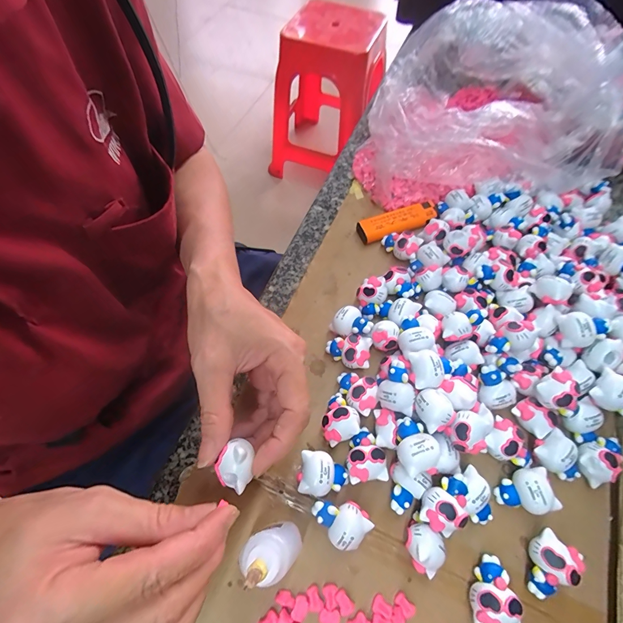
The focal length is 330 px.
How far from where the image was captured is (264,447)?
188 mm

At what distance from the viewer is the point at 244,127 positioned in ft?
6.057

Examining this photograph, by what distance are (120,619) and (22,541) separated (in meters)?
0.052

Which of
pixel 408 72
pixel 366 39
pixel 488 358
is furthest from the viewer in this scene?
pixel 366 39

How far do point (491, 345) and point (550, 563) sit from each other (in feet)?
0.437

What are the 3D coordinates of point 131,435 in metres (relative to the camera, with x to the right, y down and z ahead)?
(-0.175, 0.121, 0.325)

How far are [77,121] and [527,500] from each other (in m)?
0.350

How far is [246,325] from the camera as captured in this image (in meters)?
0.208

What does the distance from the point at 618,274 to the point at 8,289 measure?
43.8 cm

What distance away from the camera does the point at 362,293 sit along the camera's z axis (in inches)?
11.02

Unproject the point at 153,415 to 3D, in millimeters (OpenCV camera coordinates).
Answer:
(-160, 105, 339)

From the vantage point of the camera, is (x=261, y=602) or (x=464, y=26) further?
(x=464, y=26)

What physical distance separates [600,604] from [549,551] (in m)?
0.050

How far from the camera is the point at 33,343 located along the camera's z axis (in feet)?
0.634

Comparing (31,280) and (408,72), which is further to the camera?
(408,72)

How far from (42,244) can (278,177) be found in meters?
1.262

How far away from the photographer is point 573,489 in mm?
231

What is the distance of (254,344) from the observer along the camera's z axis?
20.4 centimetres

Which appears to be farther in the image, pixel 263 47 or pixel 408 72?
pixel 263 47

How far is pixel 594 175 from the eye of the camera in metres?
0.305

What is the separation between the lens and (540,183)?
333 mm

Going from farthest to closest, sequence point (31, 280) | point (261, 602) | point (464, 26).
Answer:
point (464, 26)
point (261, 602)
point (31, 280)

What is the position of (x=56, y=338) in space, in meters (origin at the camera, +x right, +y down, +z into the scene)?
(-0.156, 0.016, 0.205)
